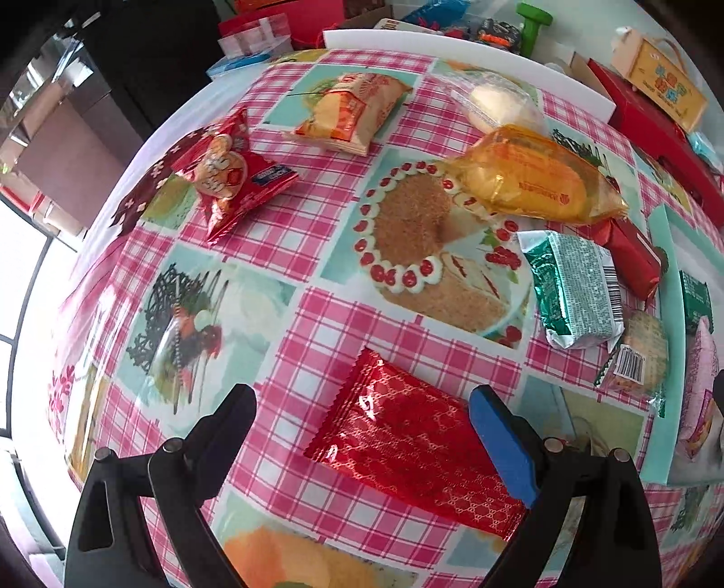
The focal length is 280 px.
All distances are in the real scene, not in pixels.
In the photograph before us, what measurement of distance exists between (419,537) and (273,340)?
13.0 centimetres

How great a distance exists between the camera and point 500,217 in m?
0.152

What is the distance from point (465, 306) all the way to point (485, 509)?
10.7 centimetres

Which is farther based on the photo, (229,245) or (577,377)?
(229,245)

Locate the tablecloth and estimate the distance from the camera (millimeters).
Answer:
(280, 235), 161 millimeters

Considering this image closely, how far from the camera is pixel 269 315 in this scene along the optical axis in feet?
0.483

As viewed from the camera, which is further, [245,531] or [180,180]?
[180,180]

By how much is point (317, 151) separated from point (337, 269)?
0.341ft

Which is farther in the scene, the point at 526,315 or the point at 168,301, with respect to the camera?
the point at 168,301

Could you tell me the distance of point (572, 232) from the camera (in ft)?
0.478

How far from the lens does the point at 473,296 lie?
5.47 inches

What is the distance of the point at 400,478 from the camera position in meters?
0.112

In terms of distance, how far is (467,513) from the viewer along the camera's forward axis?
10.3 centimetres

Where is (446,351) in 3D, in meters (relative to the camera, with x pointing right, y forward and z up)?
(0.042, 0.132, -0.020)

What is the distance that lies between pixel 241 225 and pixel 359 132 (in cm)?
9.9

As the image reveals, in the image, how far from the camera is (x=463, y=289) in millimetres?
141

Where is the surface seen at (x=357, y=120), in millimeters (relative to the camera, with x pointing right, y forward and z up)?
(-2, 152, 125)

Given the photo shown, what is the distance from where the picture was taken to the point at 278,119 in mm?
199
